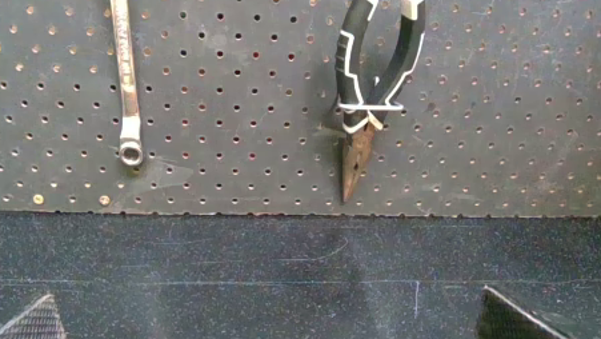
I need to know if point (511,262) is closer than 16 cm to the camera. Format: JSON
Answer:
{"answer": false}
How far apart are point (240,256) and point (511,262) in real space, point to point, in centimeters? Format: JSON
Answer:
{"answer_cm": 20.6}
Need depth of point (335,126) from the camera. (in centimeters) Format: JSON
Answer:
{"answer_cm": 34.0}
Camera-to-point (547,254) range, in centimeters? Format: JSON
Answer:
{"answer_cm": 36.0}
What's the depth to point (36,252), in centimeters? Format: JSON
Answer:
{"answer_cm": 29.5}
How far into the scene is point (371,39), counting from the camera, in centimeters? Format: JSON
Answer:
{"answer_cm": 31.8}
Between point (36,252) and point (547,254), how far is it, in centimeters? Format: JSON
Answer:
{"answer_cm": 38.8}
